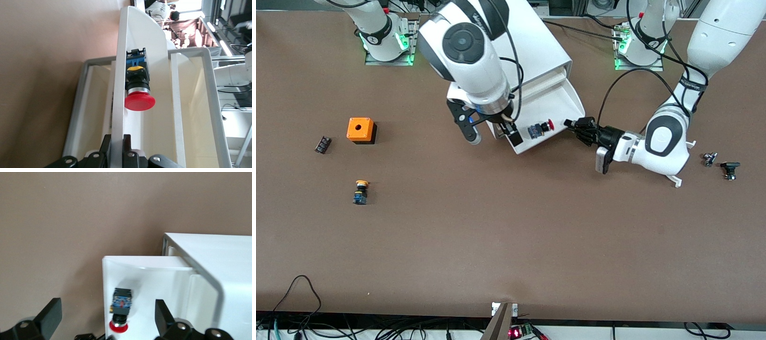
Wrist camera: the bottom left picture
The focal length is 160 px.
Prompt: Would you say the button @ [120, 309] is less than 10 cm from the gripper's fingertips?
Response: no

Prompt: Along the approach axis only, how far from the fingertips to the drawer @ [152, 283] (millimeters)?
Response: 124 mm

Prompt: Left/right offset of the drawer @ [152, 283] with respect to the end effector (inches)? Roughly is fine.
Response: 3 in right

